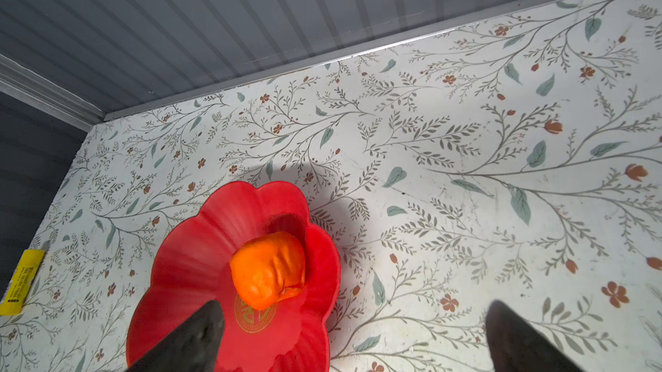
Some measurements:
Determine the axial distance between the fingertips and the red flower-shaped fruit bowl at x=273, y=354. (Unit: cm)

10.3

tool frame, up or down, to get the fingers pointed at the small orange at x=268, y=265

down

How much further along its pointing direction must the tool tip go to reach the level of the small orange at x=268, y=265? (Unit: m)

0.122

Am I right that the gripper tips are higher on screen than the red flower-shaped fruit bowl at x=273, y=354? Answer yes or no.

Yes

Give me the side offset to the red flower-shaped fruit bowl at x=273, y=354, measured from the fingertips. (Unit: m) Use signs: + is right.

-0.084

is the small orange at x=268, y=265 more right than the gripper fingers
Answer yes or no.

No

